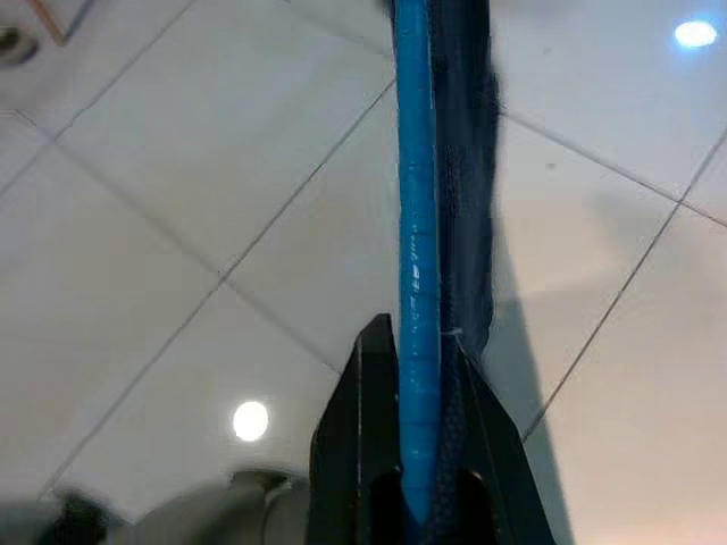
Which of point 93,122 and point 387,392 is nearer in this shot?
point 387,392

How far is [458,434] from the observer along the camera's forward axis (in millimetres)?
70

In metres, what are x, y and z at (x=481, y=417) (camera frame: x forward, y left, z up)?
(0.072, -0.018, -0.024)

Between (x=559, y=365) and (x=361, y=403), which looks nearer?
(x=361, y=403)

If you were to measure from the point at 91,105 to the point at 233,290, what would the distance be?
59.6 cm

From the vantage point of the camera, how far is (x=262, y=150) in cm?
89.6

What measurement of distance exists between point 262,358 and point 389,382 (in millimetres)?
712

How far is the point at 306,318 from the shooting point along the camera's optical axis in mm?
764

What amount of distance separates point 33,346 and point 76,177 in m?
0.36

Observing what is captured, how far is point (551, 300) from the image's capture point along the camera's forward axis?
0.71 meters

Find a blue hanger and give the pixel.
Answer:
(416, 227)

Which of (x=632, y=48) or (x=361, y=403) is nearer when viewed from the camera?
(x=361, y=403)

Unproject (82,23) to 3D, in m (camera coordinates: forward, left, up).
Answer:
(1.137, 0.709, 0.606)

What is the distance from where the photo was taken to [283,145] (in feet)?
2.92

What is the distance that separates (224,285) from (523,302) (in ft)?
1.67

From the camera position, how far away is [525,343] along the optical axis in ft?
2.29

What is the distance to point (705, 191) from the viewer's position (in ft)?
2.43

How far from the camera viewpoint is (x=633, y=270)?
0.71m
